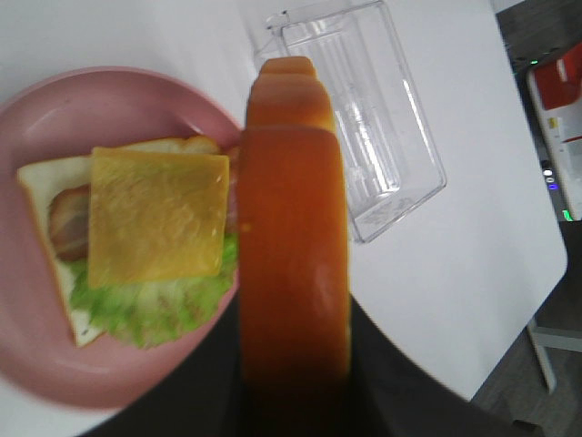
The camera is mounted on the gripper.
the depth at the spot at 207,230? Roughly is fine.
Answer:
around 30 centimetres
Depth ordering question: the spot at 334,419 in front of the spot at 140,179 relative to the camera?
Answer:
yes
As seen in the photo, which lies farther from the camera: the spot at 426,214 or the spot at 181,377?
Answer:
the spot at 426,214
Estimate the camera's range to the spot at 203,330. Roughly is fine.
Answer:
around 32 centimetres
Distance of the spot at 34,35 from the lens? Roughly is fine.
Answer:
around 29 centimetres
